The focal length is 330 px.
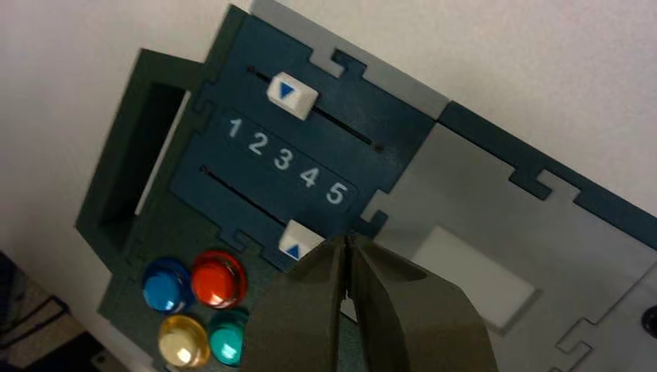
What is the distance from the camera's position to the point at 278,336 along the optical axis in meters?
0.069

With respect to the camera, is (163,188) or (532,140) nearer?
(163,188)

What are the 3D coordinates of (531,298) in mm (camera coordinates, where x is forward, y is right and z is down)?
(139, 87, 49)

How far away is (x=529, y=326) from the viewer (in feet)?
0.463

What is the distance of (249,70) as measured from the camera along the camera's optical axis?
15.4 centimetres

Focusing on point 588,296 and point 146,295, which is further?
point 146,295

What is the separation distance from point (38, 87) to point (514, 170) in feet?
1.280

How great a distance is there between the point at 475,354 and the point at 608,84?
0.205 meters

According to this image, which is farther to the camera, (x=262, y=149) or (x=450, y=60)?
(x=450, y=60)

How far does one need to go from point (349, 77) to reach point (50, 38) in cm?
30.5

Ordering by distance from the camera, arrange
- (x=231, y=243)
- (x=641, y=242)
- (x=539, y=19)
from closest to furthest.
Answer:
1. (x=641, y=242)
2. (x=231, y=243)
3. (x=539, y=19)

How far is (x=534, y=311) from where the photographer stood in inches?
5.50

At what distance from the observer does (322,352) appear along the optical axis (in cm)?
6.9

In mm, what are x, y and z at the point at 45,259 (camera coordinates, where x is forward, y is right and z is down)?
(328, -283, 75)

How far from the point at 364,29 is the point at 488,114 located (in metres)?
0.099

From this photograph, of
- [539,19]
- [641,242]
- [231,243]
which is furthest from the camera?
[539,19]

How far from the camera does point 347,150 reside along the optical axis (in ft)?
0.489

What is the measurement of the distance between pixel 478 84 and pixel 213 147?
0.545ft

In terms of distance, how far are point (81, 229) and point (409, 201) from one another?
19.2 cm

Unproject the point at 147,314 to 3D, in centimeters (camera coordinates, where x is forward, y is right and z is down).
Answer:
(19.3, -10.6, 7.7)

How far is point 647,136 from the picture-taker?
0.626 feet

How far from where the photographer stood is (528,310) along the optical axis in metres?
0.140

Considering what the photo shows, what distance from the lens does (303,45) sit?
147mm
